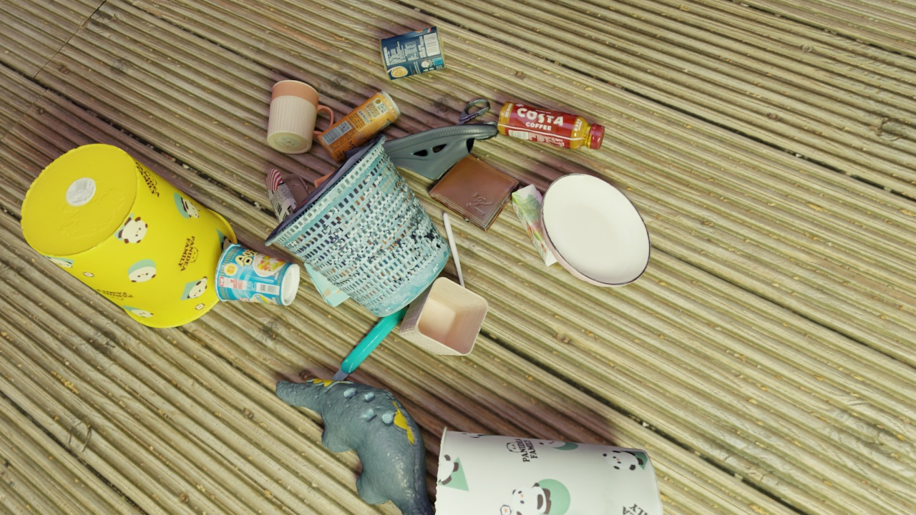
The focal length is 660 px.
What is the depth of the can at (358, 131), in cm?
117.0
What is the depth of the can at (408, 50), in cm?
120.3
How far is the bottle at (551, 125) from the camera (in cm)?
110.4
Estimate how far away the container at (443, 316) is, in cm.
96.6
